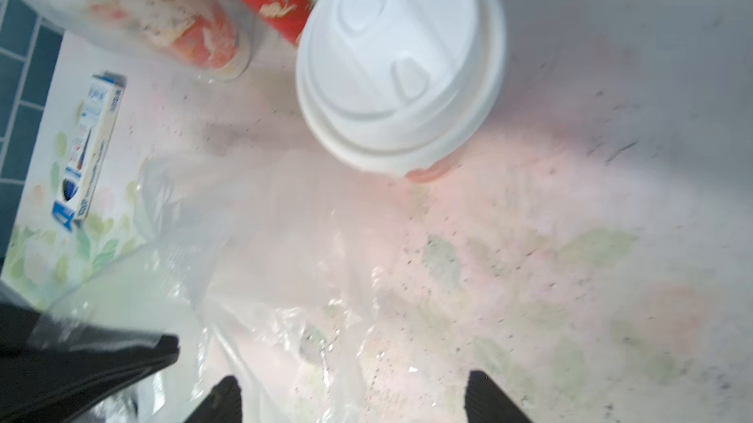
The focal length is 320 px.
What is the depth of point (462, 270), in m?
0.280
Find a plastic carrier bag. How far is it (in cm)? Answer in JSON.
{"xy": [254, 275], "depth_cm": 35.0}
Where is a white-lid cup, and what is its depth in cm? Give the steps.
Pixel: (402, 56)
Opposite edges: (302, 37), (502, 80)
Size in pixels = √((502 - 302)² + (80 - 37)²) = 205 px
Physical size ≈ 8.5 cm
Distance from the camera = focal length × physical size / size in pixels = 320 × 8.5 / 205 = 13.3 cm
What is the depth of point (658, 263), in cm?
23.5
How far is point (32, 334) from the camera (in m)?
0.111
